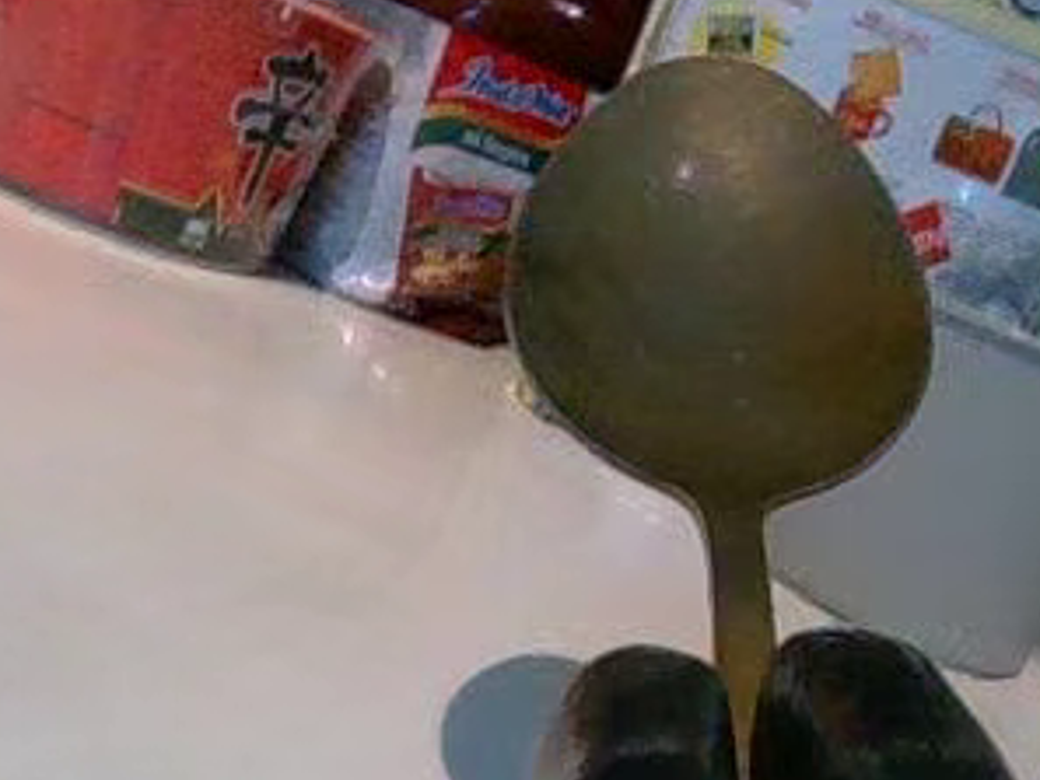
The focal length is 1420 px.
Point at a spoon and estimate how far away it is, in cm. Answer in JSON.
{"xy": [719, 309], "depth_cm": 12.9}
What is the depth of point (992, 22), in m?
0.388
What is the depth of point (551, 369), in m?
0.134
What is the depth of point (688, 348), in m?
0.130
